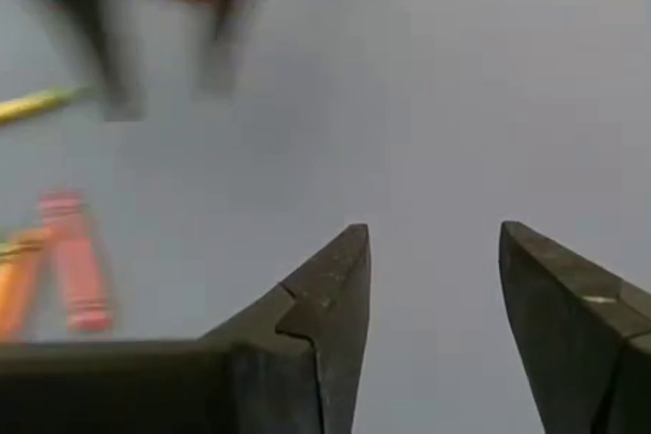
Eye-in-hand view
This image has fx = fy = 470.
nearer the camera? the yellow crayon located at column 45, row 100 or the red crayon located at column 80, row 277
The red crayon
Tell me the width of the red crayon located at column 80, row 277 in the real world.
2.0 centimeters
